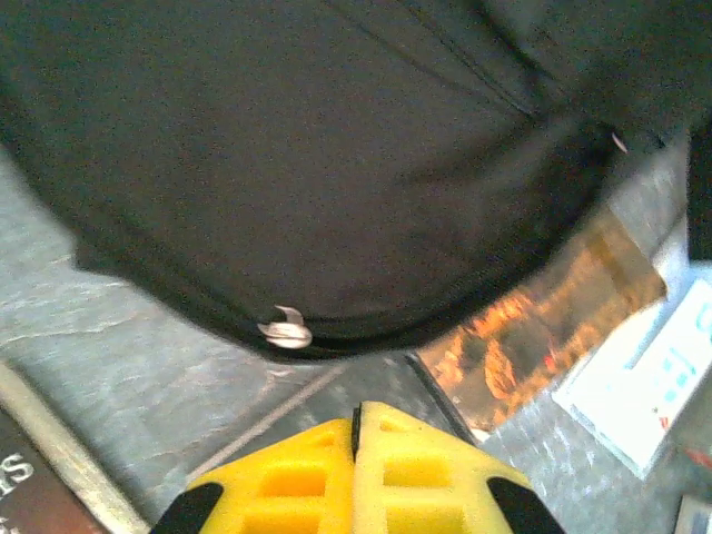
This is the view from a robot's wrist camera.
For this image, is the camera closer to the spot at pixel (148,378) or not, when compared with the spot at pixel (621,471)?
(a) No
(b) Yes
b
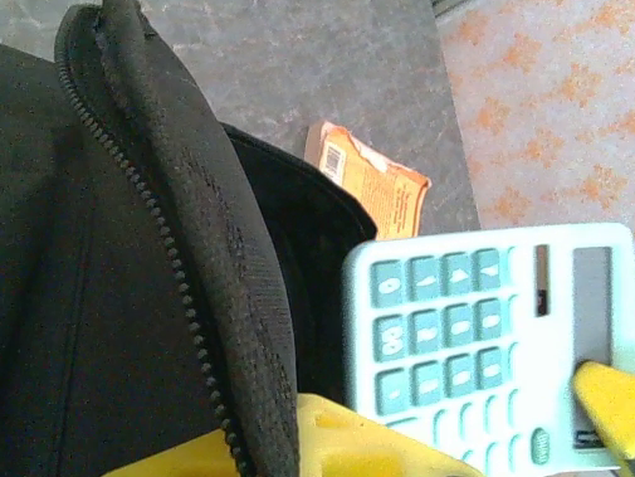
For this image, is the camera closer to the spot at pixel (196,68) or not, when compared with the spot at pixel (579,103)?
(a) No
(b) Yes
b
